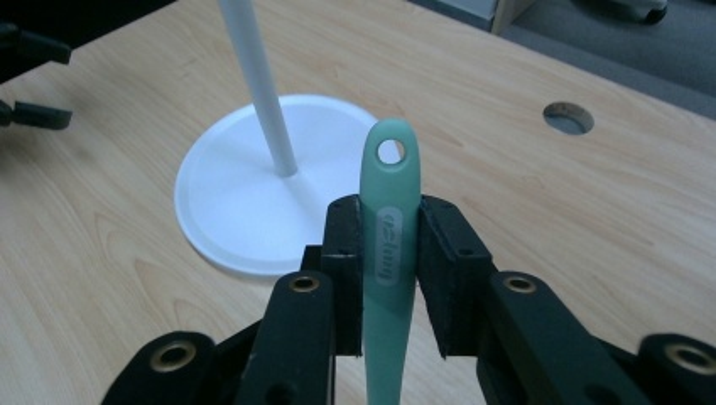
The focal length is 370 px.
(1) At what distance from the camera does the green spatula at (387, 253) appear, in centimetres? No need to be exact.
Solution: The camera is 11 cm from the green spatula at (387, 253).
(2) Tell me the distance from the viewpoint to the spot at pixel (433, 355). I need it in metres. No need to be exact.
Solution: That's 0.25 m.
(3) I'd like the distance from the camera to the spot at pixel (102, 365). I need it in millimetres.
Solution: It's roughly 257 mm from the lens.
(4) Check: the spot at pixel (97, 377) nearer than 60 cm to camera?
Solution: yes
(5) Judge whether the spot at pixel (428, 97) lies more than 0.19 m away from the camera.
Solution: yes
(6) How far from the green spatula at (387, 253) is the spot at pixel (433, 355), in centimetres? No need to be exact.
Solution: The distance is about 18 cm.
